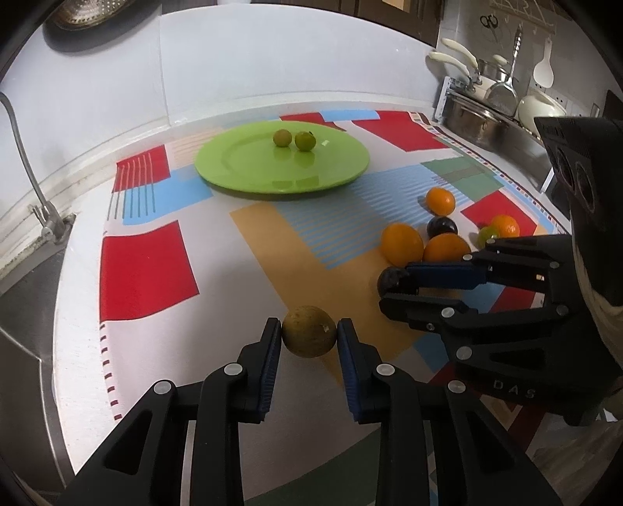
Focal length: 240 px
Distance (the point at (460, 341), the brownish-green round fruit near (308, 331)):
0.070 m
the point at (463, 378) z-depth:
0.074 m
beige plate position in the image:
no beige plate in view
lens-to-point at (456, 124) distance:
0.503 m
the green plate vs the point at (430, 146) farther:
the point at (430, 146)
